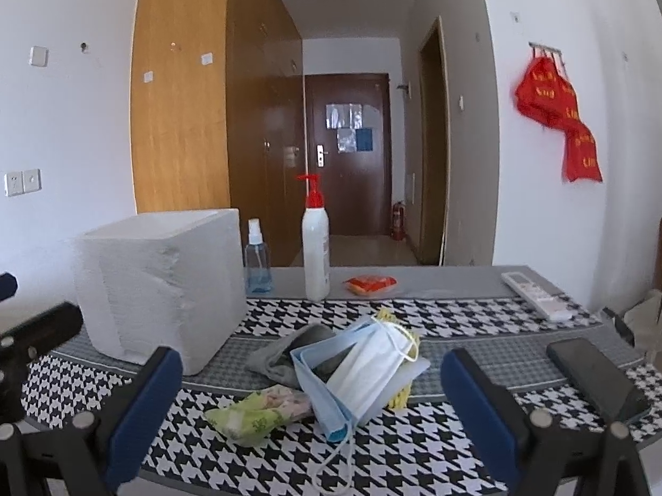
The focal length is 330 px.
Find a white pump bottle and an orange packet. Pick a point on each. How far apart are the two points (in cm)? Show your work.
White pump bottle: at (315, 252), depth ≈ 50.0 cm
Orange packet: at (372, 283), depth ≈ 52.4 cm
Offset across the image ≈ 10.5 cm
Depth offset = 52.4 − 50.0 = 2.4 cm
Straight-line distance = √(offset across the image² + depth offset²) = √(10.5² + 2.4²) = 10.8 cm
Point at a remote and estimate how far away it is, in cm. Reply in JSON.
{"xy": [536, 295], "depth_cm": 43.9}
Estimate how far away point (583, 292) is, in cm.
131.5
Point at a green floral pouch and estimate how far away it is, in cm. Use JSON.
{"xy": [256, 415], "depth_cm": 23.9}
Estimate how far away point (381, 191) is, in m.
3.868
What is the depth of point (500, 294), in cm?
50.2
